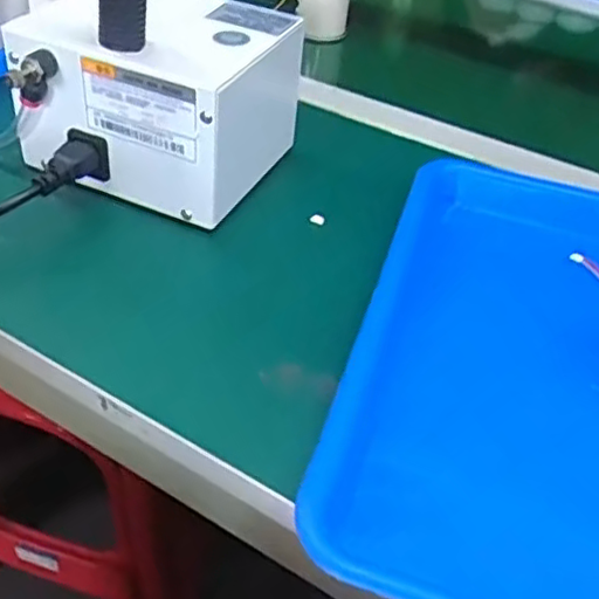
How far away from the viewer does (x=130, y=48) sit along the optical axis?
0.44m

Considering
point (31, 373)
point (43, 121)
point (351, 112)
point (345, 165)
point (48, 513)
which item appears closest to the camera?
point (31, 373)

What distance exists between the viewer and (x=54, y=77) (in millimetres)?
452

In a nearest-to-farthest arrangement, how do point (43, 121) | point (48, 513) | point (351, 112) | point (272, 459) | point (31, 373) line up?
point (272, 459) < point (31, 373) < point (43, 121) < point (351, 112) < point (48, 513)

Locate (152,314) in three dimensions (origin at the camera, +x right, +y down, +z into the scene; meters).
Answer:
(-0.089, 0.009, 0.436)

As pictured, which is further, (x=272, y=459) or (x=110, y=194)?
(x=110, y=194)

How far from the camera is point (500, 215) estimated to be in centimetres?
51.7

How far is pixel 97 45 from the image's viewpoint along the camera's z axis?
434 millimetres

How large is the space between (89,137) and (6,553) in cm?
69.3

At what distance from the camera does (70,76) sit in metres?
0.45

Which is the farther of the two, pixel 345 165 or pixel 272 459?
pixel 345 165

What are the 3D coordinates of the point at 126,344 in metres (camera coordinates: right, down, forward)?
(-0.099, 0.026, 0.412)

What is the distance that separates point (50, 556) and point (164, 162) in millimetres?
672

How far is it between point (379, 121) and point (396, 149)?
0.150 ft

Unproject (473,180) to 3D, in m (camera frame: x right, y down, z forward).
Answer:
(0.120, -0.083, 0.514)

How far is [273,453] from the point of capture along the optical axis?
1.170ft

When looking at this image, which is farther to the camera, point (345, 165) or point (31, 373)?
point (345, 165)

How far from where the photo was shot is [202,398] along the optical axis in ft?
1.26

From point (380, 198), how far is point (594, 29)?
698 millimetres

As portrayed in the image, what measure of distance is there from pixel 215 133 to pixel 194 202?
57 millimetres

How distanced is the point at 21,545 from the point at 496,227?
738mm

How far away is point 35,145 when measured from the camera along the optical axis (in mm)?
490

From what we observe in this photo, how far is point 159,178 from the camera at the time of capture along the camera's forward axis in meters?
0.47
